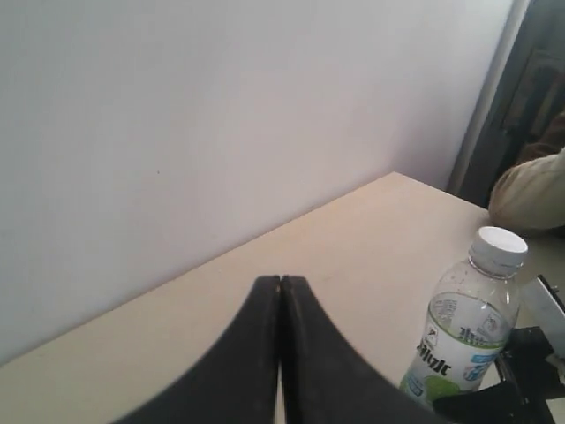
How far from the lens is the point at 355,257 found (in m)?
0.72

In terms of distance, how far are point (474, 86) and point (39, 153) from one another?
120.4 cm

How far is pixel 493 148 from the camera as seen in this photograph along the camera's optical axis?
1.45 m

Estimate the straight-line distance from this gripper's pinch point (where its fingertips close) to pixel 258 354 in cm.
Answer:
4.2

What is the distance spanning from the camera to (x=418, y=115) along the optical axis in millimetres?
1051

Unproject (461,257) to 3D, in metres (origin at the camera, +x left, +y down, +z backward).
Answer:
(-0.315, 0.114, -0.763)

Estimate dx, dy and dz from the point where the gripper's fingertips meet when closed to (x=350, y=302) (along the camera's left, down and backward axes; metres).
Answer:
(-0.097, 0.124, -0.497)

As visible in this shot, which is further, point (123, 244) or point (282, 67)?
point (282, 67)

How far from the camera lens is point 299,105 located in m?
0.68

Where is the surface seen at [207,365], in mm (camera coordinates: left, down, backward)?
(12, 29, -74)

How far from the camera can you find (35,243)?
45.2 cm

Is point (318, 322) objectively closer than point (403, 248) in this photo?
Yes

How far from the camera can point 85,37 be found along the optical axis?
1.316ft

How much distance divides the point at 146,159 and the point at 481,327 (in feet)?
1.26

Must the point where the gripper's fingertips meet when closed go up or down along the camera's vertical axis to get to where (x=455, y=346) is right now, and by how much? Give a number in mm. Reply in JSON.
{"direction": "down", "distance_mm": 99}

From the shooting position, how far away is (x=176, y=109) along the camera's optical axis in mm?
510

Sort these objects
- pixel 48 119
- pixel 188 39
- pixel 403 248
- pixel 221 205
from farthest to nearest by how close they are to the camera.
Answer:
pixel 403 248, pixel 221 205, pixel 188 39, pixel 48 119

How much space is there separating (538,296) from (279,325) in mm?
366

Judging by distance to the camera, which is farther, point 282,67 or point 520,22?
point 520,22

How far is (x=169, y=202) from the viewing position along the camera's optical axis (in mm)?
565

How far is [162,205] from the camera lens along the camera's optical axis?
56.0cm

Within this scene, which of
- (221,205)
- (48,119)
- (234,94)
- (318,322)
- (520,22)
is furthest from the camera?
(520,22)

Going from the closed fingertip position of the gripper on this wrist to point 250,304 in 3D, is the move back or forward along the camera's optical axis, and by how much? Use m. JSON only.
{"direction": "back", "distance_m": 0.022}

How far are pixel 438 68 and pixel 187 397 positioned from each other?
1.08 meters

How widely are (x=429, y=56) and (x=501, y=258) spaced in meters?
0.72

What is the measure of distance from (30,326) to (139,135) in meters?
0.24

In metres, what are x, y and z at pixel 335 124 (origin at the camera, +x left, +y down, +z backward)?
(-0.100, -0.122, -0.789)
